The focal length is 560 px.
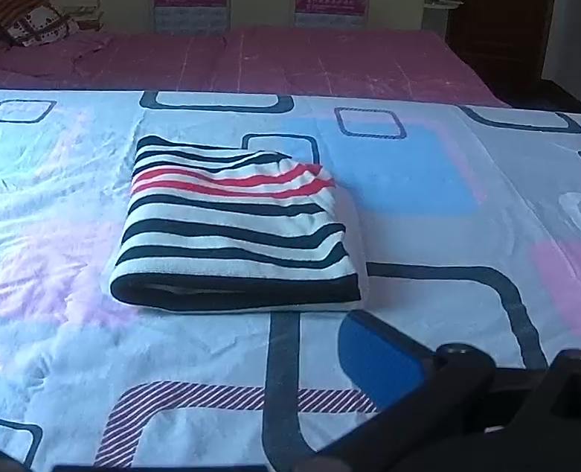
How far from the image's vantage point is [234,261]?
18.65 inches

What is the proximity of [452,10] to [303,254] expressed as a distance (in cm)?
317.2

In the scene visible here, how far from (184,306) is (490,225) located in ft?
1.212

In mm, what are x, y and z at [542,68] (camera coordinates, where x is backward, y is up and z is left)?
(-3489, 1090, -1839)

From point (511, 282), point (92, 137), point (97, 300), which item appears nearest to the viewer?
point (97, 300)

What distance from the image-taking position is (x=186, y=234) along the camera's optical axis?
49.6 cm

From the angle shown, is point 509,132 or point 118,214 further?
point 509,132

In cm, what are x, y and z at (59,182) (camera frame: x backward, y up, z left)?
(-60.0, 6.0, 26.8)

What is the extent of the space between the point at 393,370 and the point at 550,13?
392.4 cm

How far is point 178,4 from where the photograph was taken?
2620 millimetres

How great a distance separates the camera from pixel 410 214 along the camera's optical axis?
2.060ft

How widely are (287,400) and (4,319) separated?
23.4cm

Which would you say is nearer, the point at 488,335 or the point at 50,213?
the point at 488,335

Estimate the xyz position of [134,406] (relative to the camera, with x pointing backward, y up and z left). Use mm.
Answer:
(-358, -119, 103)

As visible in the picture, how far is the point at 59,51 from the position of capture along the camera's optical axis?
6.137 ft

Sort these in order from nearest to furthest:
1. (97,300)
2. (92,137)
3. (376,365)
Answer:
(376,365) < (97,300) < (92,137)

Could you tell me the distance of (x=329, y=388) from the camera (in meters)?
0.397

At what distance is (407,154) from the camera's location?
0.768m

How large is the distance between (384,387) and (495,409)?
0.034 meters

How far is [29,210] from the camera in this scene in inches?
21.32

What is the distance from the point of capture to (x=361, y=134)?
2.684ft

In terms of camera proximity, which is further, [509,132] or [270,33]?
[270,33]

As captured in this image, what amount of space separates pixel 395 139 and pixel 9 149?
55.4 centimetres
